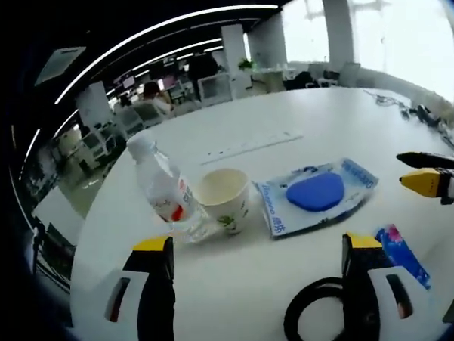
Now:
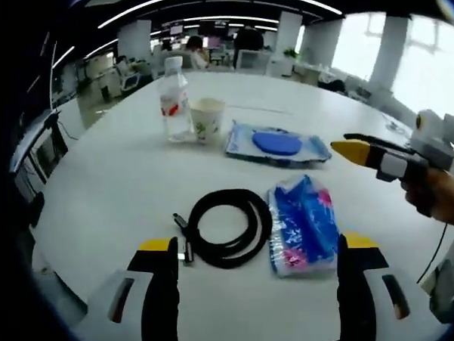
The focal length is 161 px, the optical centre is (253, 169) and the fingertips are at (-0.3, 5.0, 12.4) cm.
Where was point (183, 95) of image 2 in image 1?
[180, 188]
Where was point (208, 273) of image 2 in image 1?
out of view
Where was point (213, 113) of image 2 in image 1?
[238, 199]
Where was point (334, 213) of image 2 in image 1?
[405, 242]
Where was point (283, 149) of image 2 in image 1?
[330, 198]
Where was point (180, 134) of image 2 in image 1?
[199, 228]
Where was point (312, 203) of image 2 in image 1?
[389, 247]
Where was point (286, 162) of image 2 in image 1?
[344, 214]
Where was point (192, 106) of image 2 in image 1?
[201, 200]
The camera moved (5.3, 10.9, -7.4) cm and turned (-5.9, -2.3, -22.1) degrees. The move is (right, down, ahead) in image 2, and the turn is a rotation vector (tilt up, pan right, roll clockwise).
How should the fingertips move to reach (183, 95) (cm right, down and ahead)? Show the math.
Same point in image 1: (180, 188)
Lens distortion: too large to triangulate
Estimated depth ≈ 25.2 cm
Right of the camera ≈ -12.9 cm
Down from the camera ≈ -13.6 cm
Offset = (right, down, depth) - fingertips = (-12.9, -13.6, 25.2) - (-0.3, 5.0, 12.4) = (-12.6, -18.6, 12.8) cm
Between the fingers? no
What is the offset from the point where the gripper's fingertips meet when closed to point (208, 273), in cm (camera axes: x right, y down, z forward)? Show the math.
Same point in image 1: out of view, so can't triangulate
Estimated depth ≈ 15.1 cm
Right of the camera ≈ -5.1 cm
Down from the camera ≈ 11.9 cm
Offset = (right, down, depth) - fingertips = (-5.1, 11.9, 15.1) - (-0.3, 5.0, 12.4) = (-4.8, 6.9, 2.7) cm
Between the fingers? no
